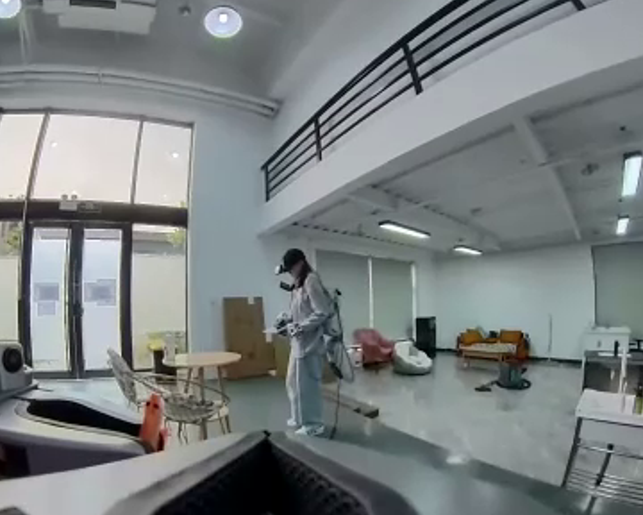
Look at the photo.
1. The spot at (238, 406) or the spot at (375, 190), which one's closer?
the spot at (238, 406)
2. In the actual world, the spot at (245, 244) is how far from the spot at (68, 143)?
3.20 m
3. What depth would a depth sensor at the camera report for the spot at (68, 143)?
2.87 m
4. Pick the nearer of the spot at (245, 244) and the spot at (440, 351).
the spot at (245, 244)
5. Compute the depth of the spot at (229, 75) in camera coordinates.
4.05 m
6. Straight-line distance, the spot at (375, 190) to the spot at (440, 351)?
5.09 m
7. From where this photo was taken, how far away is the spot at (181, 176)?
3.86 m
